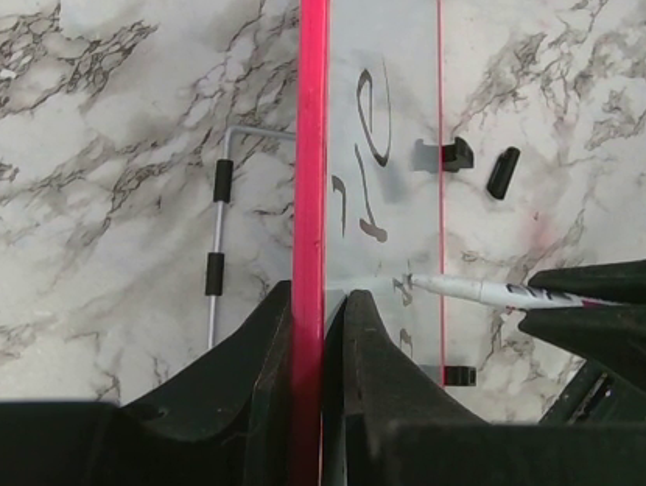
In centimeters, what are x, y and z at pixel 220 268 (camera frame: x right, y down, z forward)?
(-6.2, 1.5, 37.4)

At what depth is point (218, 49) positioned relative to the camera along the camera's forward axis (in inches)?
15.59

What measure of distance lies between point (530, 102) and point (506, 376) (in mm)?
213

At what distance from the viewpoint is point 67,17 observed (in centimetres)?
36.8

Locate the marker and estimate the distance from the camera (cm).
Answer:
(488, 293), 23.3 cm

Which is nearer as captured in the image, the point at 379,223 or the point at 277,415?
the point at 277,415

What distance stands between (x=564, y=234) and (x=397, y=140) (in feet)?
0.949

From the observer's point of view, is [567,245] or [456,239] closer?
[456,239]

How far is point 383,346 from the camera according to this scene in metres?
0.105

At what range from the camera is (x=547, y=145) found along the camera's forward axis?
47.2cm

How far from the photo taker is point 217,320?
37.1 cm

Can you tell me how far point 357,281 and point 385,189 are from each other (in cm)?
5.6

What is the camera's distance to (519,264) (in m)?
0.449

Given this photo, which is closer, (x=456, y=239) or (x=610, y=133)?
(x=456, y=239)

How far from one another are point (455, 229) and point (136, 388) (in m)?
0.236

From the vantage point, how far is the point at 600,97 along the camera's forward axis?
0.498 meters

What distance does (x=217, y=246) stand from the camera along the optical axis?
1.231 feet

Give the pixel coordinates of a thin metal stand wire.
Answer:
(217, 237)

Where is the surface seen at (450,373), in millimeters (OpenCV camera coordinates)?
(84, 85, 398)
